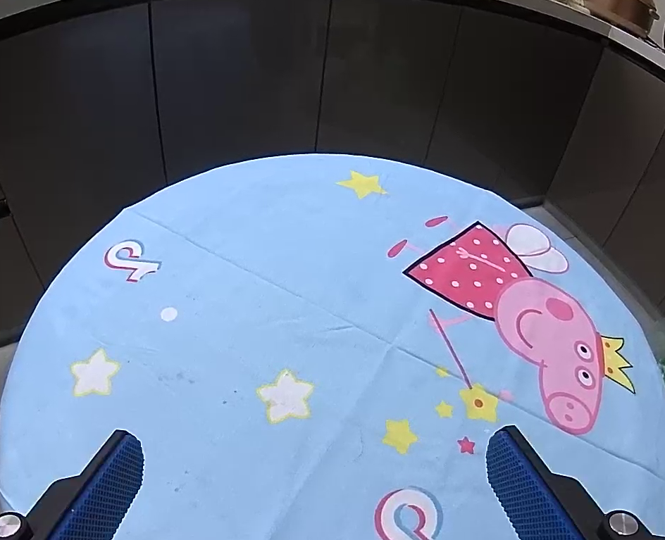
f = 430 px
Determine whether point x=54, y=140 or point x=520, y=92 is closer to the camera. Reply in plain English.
Point x=54, y=140 is nearer.
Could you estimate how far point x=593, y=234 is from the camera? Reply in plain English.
About 139.4 centimetres.
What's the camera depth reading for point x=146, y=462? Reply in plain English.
The camera is 22.3 centimetres from point x=146, y=462.
